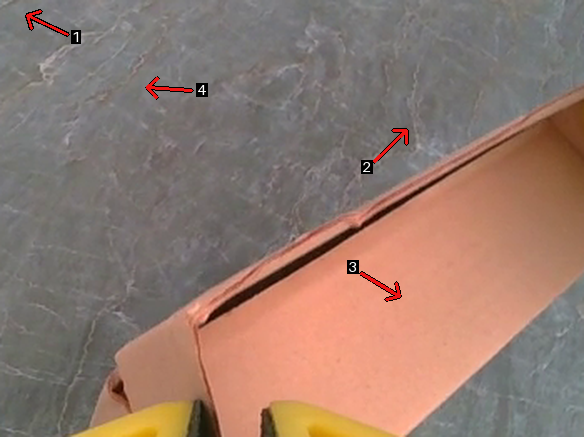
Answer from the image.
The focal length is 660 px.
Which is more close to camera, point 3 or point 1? It's point 3.
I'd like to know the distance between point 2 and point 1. Approximately 19.4cm.
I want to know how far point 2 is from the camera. Maybe 33.2cm.
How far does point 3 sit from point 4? It comes to 19.5cm.
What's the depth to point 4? Estimated at 29.9cm.
